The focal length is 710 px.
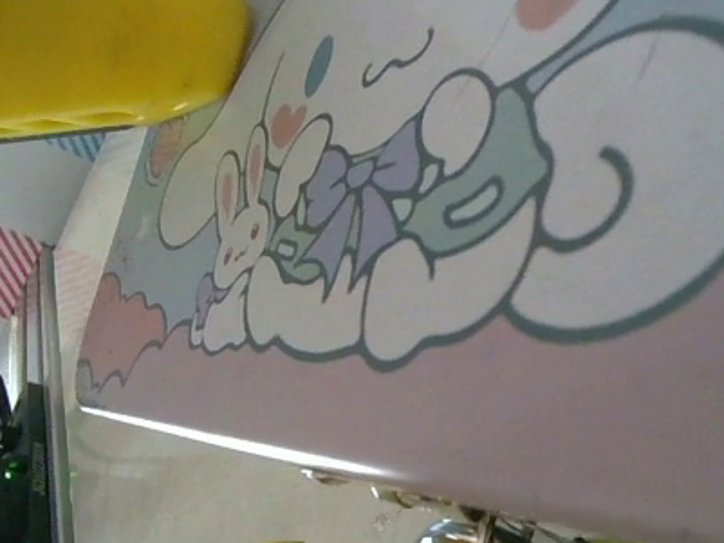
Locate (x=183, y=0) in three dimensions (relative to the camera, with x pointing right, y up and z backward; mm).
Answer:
(-27, 42, -114)

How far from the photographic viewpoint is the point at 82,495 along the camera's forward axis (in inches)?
14.00

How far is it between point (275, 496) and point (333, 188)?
0.155 metres

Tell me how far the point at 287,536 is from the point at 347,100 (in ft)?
0.494

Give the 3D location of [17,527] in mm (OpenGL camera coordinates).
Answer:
(-183, -137, -387)

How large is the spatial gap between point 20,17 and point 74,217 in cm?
50.9

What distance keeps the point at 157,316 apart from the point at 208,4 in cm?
4.9

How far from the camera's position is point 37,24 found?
0.119m

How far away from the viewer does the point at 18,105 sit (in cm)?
12.2

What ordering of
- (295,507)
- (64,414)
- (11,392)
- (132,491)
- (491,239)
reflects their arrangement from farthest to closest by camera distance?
(11,392), (64,414), (132,491), (295,507), (491,239)

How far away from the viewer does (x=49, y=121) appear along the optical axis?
0.419 ft

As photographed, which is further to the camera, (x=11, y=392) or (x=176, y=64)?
(x=11, y=392)

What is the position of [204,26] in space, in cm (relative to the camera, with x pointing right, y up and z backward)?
(-2.4, 3.8, -11.5)

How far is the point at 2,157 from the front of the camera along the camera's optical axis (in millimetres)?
640

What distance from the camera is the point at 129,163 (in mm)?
506

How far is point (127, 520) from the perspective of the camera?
0.296m

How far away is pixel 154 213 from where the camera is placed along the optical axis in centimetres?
12.9

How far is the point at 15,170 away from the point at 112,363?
59.5cm

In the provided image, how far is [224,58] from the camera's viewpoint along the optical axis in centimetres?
11.6

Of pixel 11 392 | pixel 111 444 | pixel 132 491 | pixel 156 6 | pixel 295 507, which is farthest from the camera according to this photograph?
pixel 11 392

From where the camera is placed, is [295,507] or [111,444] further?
[111,444]
